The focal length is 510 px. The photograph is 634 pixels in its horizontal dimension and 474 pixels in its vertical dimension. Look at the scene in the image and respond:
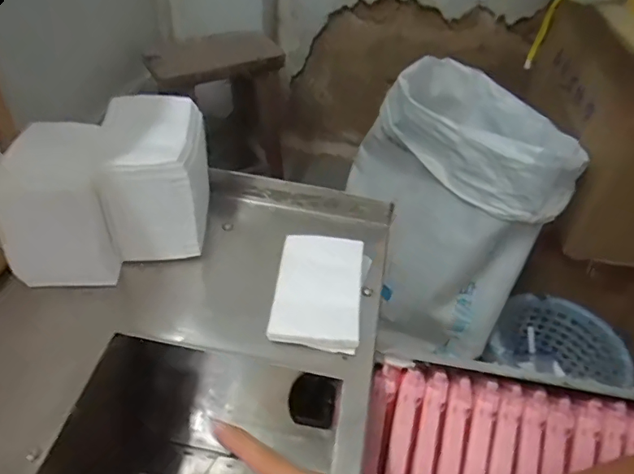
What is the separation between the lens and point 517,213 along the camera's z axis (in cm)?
77.7

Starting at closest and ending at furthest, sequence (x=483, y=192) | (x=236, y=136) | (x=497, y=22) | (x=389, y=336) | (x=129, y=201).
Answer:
1. (x=129, y=201)
2. (x=483, y=192)
3. (x=389, y=336)
4. (x=497, y=22)
5. (x=236, y=136)

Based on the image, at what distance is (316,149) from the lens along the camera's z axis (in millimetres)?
1783

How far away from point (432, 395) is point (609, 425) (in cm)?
13.8

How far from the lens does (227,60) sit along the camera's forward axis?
1320mm

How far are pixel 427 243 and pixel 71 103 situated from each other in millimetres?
1063

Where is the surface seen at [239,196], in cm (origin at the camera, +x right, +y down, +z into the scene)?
(-7.6, -4.0, 49.8)

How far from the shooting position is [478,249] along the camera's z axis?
0.84 meters

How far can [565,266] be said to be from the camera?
3.384 ft

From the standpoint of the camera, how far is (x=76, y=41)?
4.362 feet

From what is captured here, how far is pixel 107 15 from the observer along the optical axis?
135.6 cm

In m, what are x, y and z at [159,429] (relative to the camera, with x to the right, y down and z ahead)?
(-0.133, 0.163, 0.428)

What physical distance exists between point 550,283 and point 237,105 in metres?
0.96

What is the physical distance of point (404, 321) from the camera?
962 millimetres

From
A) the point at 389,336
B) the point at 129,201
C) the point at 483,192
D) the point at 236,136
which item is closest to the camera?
the point at 129,201

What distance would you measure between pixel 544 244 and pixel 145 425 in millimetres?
844

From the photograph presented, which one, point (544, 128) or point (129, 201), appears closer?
point (129, 201)

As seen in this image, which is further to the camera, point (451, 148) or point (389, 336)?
point (389, 336)

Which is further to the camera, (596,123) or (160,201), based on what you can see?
(596,123)

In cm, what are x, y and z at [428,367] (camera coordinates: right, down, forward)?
(9.0, 10.5, 41.0)

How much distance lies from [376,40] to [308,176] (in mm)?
524

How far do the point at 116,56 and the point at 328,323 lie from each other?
1.29 metres

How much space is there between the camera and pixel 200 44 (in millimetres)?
1316
